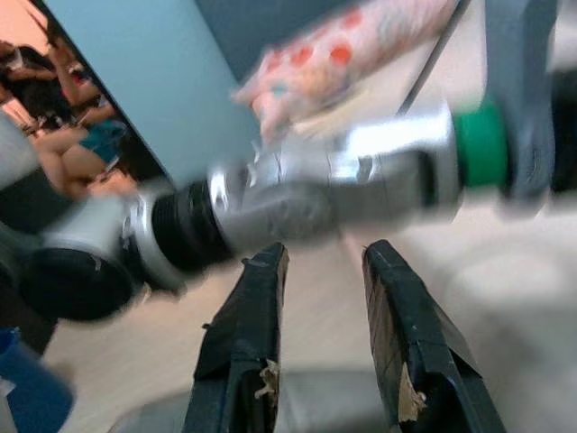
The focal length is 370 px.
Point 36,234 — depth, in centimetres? Approx. 19.5 cm
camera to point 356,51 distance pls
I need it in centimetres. Approx. 90.8 cm
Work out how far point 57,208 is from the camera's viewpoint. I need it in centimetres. Approx. 20.5 cm
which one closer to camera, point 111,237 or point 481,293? Point 111,237
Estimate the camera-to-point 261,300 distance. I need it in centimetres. Approx. 7.5 cm
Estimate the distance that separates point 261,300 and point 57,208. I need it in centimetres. Approx. 18.2 cm
